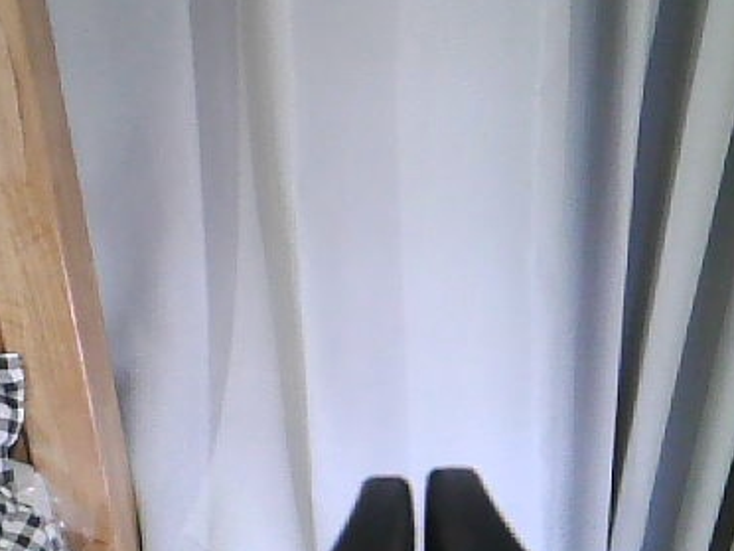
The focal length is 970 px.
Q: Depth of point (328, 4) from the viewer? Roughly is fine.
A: 30 inches.
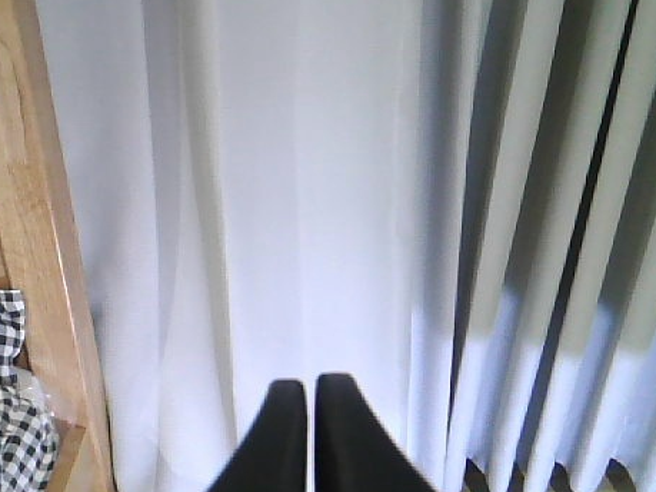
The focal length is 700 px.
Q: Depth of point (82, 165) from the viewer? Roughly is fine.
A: 33 inches.
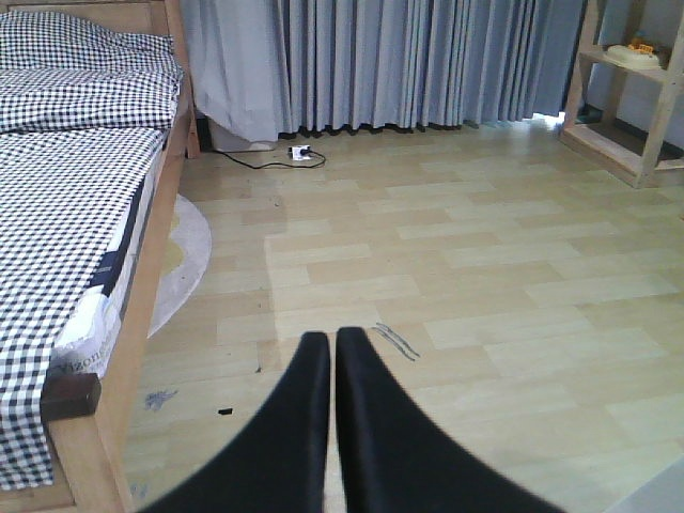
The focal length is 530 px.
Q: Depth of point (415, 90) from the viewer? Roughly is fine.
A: 116 inches.
